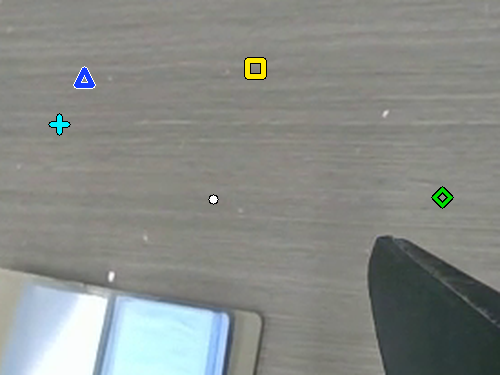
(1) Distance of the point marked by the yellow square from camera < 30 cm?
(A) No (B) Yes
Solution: (A)
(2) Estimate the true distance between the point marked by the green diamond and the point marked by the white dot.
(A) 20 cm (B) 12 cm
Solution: (B)
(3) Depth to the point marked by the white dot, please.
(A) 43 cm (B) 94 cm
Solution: (A)
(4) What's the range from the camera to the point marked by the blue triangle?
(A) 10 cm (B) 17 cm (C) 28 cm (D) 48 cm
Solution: (D)
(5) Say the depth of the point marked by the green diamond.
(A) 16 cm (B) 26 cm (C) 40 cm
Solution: (C)
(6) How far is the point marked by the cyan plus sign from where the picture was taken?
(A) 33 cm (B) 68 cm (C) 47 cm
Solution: (C)
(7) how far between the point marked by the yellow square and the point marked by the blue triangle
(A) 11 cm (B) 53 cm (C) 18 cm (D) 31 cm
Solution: (A)
